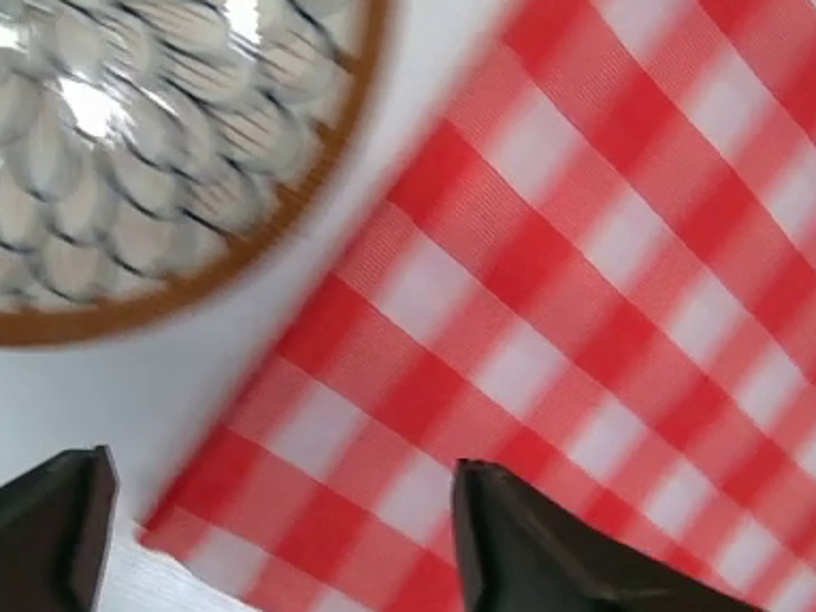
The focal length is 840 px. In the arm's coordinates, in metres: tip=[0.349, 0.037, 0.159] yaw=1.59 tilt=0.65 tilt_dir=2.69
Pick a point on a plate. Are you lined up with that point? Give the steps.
Plate: at (1, 101)
Going straight down, the gripper lands at: (169, 325)
Error right in the picture ≈ -0.042 m
Error up in the picture ≈ 0.065 m
Picture right, in the arm's axes = (cos(yaw), sin(yaw)) = (cos(1.59), sin(1.59)) = (-0.019, 1.000)
Picture up, in the arm's axes = (-sin(yaw), cos(yaw)) = (-1.000, -0.019)
Move = error right · picture right + error up · picture up = -0.042 · (-0.019, 1.000) + 0.065 · (-1.000, -0.019) = (-0.064, -0.043) m
New position = tip + move = (0.349, 0.037) + (-0.064, -0.043) = (0.285, -0.006) m
Distance to move = √((-0.064)² + (-0.043)²) = 0.077 m
Lined up (within 0.02 m)? 0.077 ≥ 0.02, so no
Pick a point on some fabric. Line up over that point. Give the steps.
Fabric: at (674, 276)
Going straight down, the gripper lands at: (169, 325)
Error right in the picture ≈ 0.208 m
Error up in the picture ≈ -0.001 m
Picture right, in the arm's axes = (cos(yaw), sin(yaw)) = (cos(1.59), sin(1.59)) = (-0.019, 1.000)
Picture up, in the arm's axes = (-sin(yaw), cos(yaw)) = (-1.000, -0.019)
Move = error right · picture right + error up · picture up = 0.208 · (-0.019, 1.000) + (-0.001) · (-1.000, -0.019) = (-0.003, 0.208) m
New position = tip + move = (0.349, 0.037) + (-0.003, 0.208) = (0.346, 0.245) m
Distance to move = √((-0.003)² + 0.208²) = 0.208 m
Lined up before the move (within 0.02 m)? 0.208 ≥ 0.02, so no
